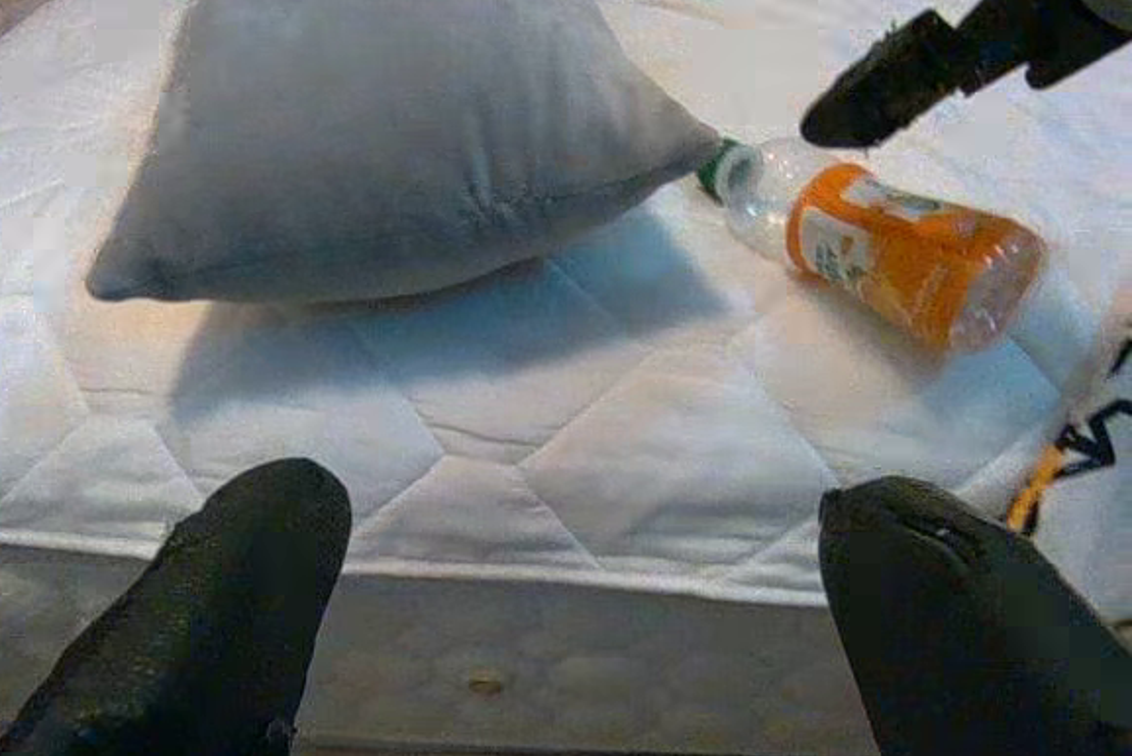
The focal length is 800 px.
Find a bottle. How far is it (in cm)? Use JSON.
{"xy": [946, 271], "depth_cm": 31.6}
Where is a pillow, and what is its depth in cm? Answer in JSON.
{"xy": [379, 132], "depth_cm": 30.3}
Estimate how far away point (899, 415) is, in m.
0.350
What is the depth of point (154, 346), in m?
0.410
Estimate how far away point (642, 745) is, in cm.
52.3
